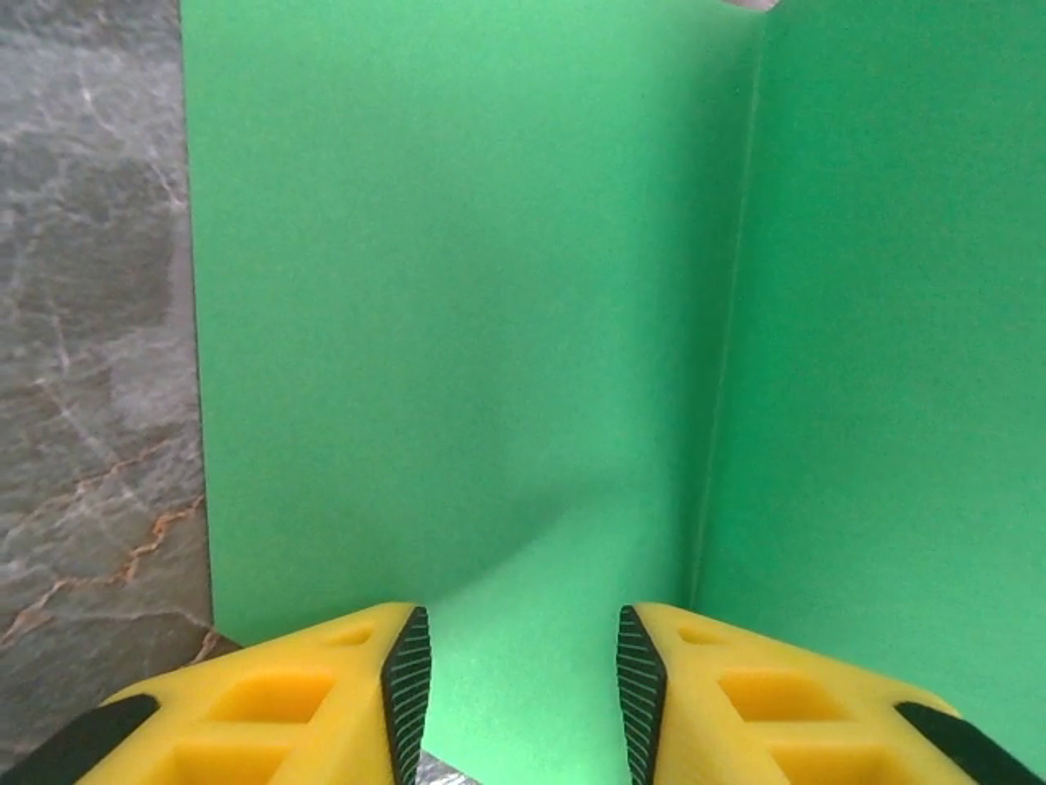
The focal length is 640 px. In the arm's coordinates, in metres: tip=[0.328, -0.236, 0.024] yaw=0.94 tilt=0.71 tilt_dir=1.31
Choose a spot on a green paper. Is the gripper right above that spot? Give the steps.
Green paper: at (476, 329)
Where the gripper would land: (474, 597)
Gap right in the image ≈ 0.001 m
Gap up in the image ≈ 0.043 m
Image right, in the arm's axes = (cos(yaw), sin(yaw)) = (cos(0.94), sin(0.94)) = (0.590, 0.808)
Image up, in the arm's axes = (-sin(yaw), cos(yaw)) = (-0.808, 0.590)
Move = gap right × image right + gap up × image up = 0.001 × (0.590, 0.808) + 0.043 × (-0.808, 0.590) = (-0.034, 0.026) m
New position = tip + move = (0.328, -0.236) + (-0.034, 0.026) = (0.294, -0.210) m
Distance to move = √((-0.034)² + 0.026²) = 0.043 m
Lined up (within 0.02 m)? 0.043 ≥ 0.02, so no
